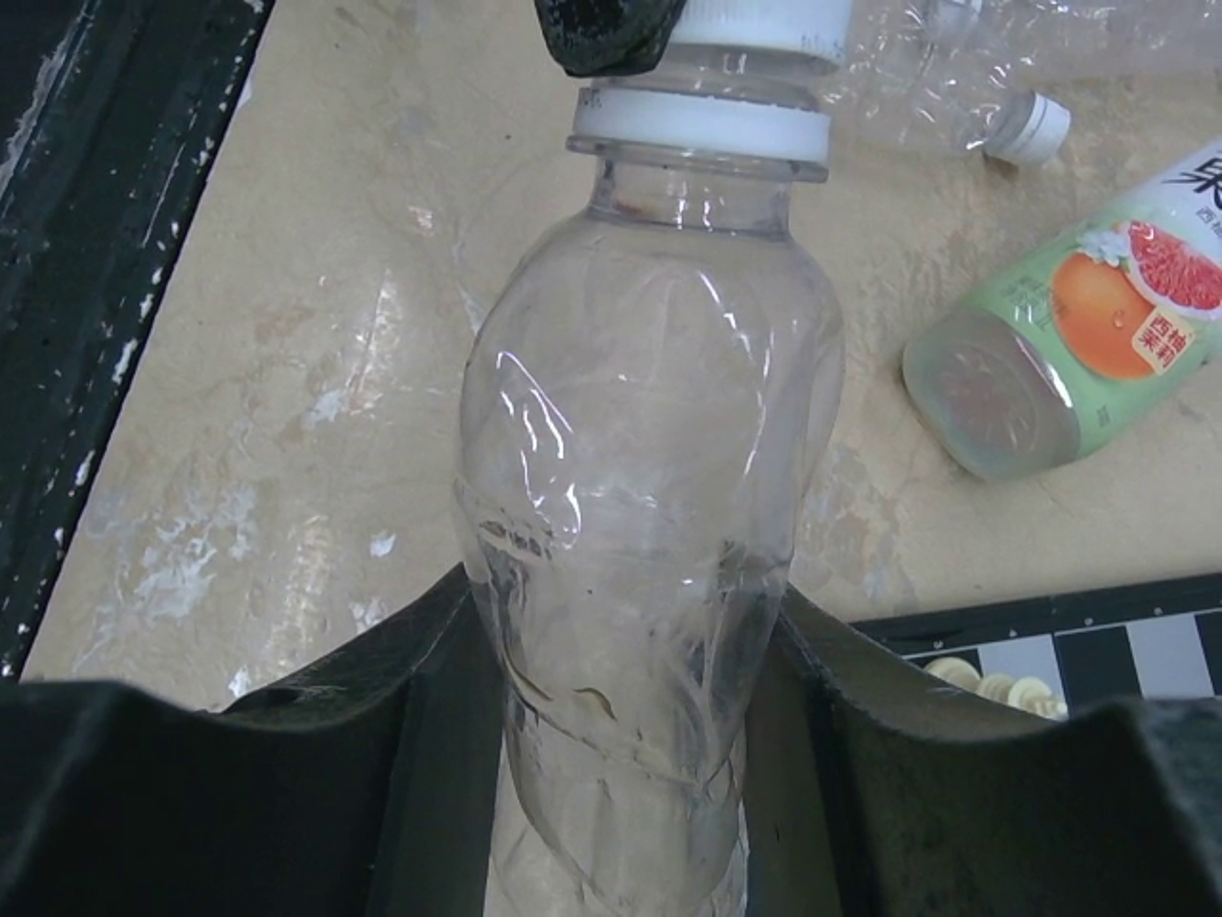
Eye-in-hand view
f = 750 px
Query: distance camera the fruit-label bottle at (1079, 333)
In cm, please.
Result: About 26.9 centimeters from the camera.
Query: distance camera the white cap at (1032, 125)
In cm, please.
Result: About 34.8 centimeters from the camera.
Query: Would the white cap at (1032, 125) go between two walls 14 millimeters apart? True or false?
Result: False
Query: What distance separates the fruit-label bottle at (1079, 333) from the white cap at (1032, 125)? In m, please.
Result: The distance is about 0.139 meters.
